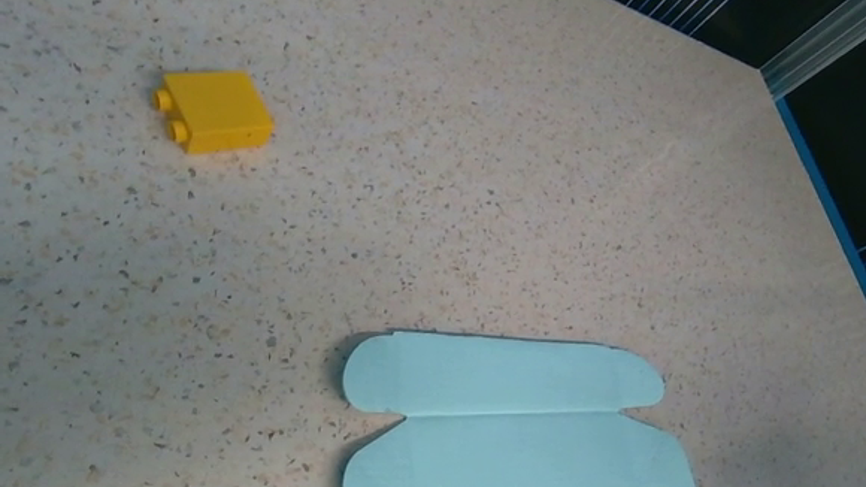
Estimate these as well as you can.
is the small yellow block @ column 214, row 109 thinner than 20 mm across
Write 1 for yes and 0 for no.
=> 0
